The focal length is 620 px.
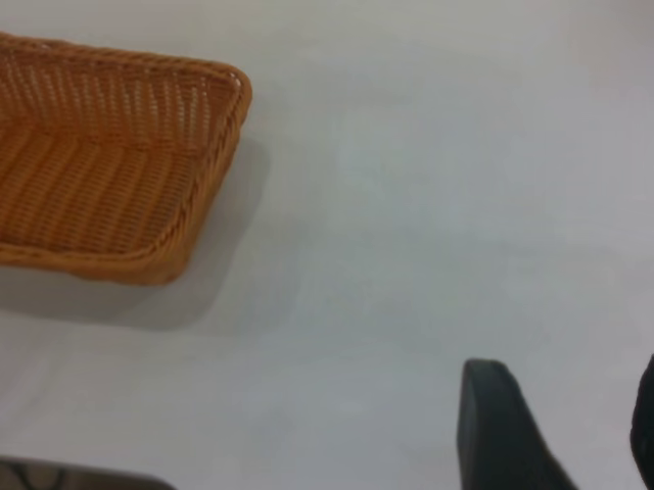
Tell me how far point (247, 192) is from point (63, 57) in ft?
0.613

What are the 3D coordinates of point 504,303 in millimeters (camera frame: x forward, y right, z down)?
(469, 137, 40)

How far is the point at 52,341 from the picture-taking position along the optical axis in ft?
1.537

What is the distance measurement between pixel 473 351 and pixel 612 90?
305 mm

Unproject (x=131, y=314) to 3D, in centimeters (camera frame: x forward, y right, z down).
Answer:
(47.8, -14.6, 5.0)

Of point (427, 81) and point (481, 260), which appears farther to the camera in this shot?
point (427, 81)

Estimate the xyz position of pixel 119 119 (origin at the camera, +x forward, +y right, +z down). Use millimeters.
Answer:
(546, -177, -114)

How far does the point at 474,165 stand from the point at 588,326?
0.166 meters

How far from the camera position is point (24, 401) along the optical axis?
0.444 meters

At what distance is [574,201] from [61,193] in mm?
427

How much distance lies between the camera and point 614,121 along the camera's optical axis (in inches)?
22.12

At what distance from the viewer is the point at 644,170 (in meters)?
0.531

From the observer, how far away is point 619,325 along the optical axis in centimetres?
45.6

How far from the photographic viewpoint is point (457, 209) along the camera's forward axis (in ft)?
1.698

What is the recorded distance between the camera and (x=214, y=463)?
0.415 m

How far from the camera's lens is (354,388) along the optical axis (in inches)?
17.27

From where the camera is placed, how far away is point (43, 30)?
0.666 meters

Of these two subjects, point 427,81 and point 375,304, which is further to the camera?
point 427,81

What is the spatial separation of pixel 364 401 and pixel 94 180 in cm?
29.6

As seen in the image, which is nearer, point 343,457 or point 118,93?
point 343,457

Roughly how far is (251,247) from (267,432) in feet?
0.498

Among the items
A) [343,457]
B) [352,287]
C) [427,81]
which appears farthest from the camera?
[427,81]

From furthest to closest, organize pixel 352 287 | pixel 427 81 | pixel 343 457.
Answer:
pixel 427 81 > pixel 352 287 > pixel 343 457
